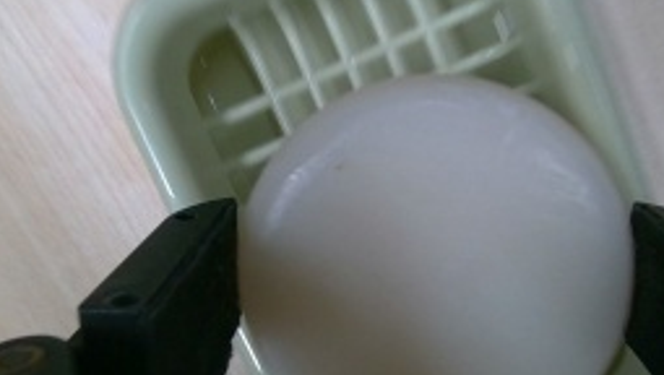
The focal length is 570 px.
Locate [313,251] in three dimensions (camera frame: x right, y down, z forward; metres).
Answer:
(-0.002, 0.009, 0.079)

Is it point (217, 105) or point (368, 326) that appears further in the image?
point (217, 105)

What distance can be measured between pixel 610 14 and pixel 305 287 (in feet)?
0.315

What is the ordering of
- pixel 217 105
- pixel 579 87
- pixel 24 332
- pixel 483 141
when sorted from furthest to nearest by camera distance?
1. pixel 24 332
2. pixel 217 105
3. pixel 579 87
4. pixel 483 141

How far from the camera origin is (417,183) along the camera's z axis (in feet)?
0.248

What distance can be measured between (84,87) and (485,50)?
95 mm

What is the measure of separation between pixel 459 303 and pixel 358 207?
1.9 centimetres

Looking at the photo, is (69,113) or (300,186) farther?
(69,113)

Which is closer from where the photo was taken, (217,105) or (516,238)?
(516,238)

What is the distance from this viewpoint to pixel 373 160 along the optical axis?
0.250 feet

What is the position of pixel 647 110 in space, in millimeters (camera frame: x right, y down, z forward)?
(74, -18, 127)

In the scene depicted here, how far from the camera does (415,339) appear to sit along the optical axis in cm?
7.9

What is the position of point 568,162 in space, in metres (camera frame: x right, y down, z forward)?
(0.032, -0.003, 0.074)

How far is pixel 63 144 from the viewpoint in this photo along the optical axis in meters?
0.143

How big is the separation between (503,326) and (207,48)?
7.9 centimetres

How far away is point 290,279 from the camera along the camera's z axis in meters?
0.080

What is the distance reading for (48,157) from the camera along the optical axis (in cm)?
14.4

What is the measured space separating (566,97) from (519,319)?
43mm

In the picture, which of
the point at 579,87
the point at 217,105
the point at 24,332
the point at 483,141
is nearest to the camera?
the point at 483,141

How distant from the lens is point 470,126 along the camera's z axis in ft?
0.245

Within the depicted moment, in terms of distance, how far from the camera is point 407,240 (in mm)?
77

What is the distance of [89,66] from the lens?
13.9 centimetres
